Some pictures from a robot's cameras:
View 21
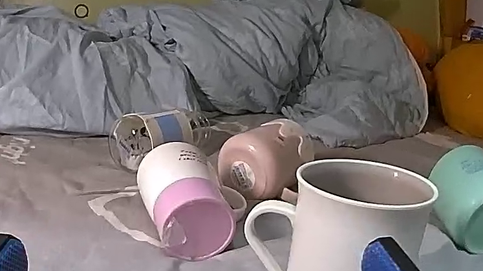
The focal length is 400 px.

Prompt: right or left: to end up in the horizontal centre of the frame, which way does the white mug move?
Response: Left

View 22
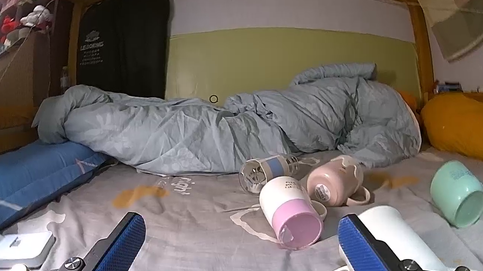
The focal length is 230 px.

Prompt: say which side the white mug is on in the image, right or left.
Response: Right

